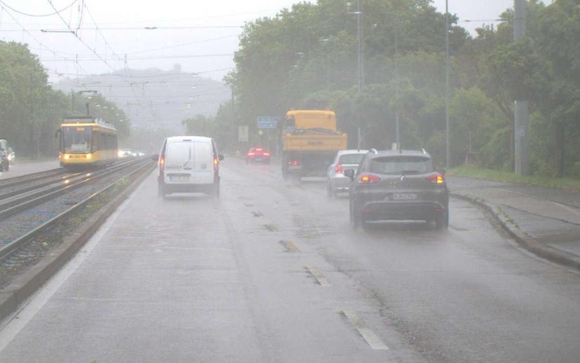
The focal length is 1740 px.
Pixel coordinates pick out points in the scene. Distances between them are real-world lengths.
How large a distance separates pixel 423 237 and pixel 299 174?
4059cm

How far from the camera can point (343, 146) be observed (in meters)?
70.4

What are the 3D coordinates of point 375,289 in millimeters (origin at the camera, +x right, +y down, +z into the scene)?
(1007, 1266, 20496)

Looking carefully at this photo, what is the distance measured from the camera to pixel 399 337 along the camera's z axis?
15.0 meters

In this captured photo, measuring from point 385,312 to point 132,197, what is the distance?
36.8m

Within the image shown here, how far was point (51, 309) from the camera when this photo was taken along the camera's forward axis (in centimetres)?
1719

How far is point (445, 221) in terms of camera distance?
30.5 m

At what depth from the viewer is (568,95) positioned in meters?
53.9

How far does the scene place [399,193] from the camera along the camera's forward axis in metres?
30.5

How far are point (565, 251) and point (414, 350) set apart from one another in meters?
12.6

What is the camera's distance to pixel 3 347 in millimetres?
13649

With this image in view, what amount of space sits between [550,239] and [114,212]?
732 inches

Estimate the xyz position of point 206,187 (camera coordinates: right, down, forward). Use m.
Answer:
(-2.31, 0.15, 47.91)

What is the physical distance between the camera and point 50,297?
18130 mm

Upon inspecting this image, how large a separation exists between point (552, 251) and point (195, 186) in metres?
22.0

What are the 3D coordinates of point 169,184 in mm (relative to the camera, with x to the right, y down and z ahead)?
(-3316, 72, 47815)

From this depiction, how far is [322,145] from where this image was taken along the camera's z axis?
70.4 meters
